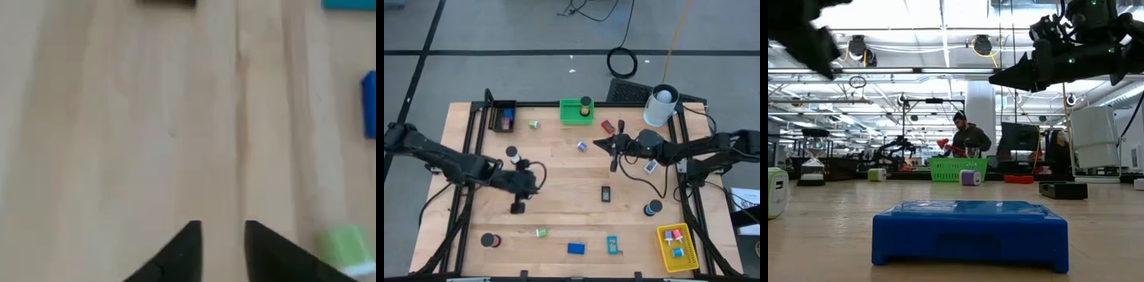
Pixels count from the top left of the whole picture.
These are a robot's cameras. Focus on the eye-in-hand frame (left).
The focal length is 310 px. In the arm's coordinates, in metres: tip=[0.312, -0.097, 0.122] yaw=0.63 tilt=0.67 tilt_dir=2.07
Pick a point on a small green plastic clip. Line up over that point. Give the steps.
Small green plastic clip: at (348, 246)
Where the gripper would land: (187, 256)
Gap right in the picture ≈ 0.110 m
Gap up in the picture ≈ 0.005 m
Picture right, in the arm's axes = (cos(yaw), sin(yaw)) = (cos(0.63), sin(0.63)) = (0.808, 0.589)
Picture up, in the arm's axes = (-sin(yaw), cos(yaw)) = (-0.589, 0.808)
Move = gap right * picture right + gap up * picture up = 0.110 * (0.808, 0.589) + 0.005 * (-0.589, 0.808) = (0.086, 0.069) m
Goal = tip + move = (0.312, -0.097) + (0.086, 0.069) = (0.398, -0.028) m
Length of the move = sqrt(0.086^2 + 0.069^2) = 0.110 m
Lined up before moving (within 0.02 m)? 0.110 >= 0.02, so no
